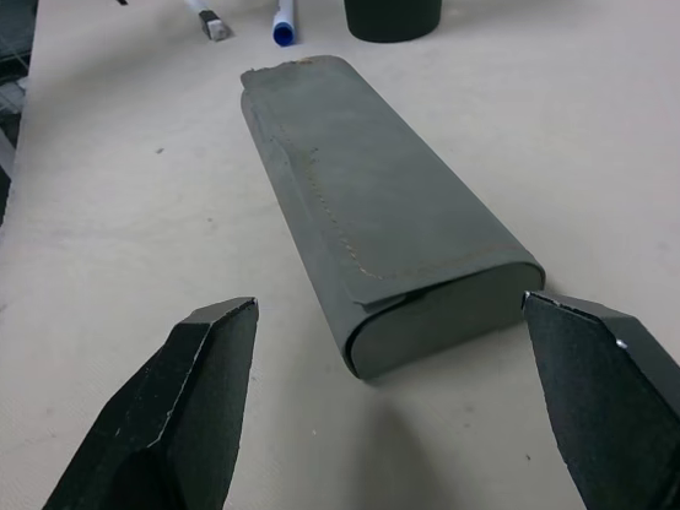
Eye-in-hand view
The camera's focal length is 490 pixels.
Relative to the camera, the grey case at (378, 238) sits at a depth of 4.9 inches.
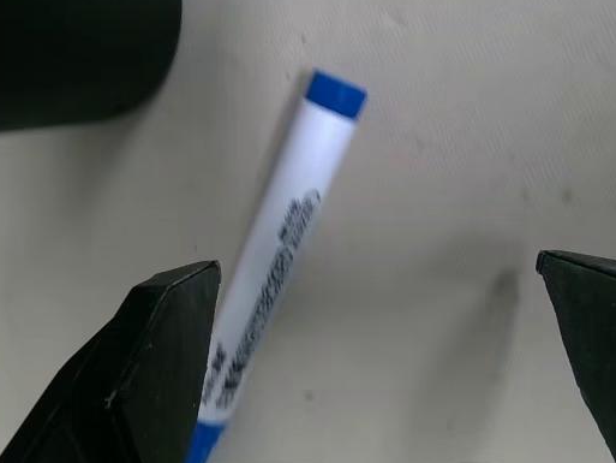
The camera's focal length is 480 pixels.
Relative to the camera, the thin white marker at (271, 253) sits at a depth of 4.8 inches.
